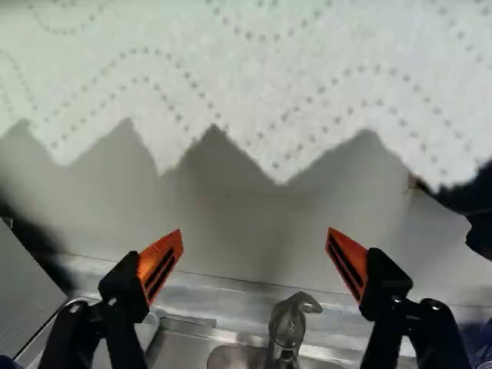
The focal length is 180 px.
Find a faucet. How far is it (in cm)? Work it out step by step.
Position in the image: (287, 319)
Edges: (269, 324), (303, 338)
Size in the image = √((303 − 269)² + (338 − 324)²) = 37 px
Physical size ≈ 4.5 cm
Distance = focal length × physical size ÷ size in the image = 180 × 4.5 ÷ 37 = 21.9 cm
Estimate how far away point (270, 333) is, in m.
0.25
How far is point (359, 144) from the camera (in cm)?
21.6
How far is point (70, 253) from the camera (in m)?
0.43
